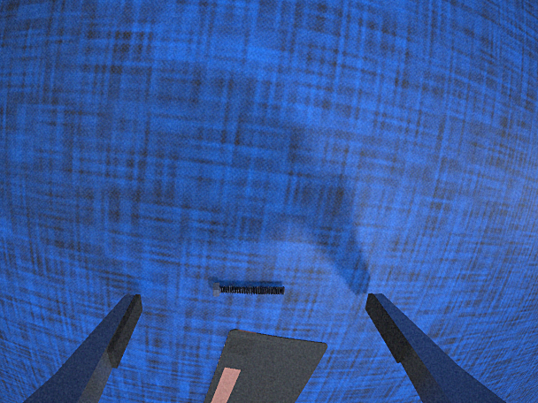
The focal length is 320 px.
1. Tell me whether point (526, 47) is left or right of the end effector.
right
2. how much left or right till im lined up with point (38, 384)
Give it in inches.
left: 5.8
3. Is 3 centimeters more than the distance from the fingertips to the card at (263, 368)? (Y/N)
N
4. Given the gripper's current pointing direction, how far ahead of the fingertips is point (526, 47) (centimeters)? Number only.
0.7
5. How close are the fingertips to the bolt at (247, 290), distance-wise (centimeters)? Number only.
0.9
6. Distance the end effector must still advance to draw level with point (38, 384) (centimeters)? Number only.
0.7
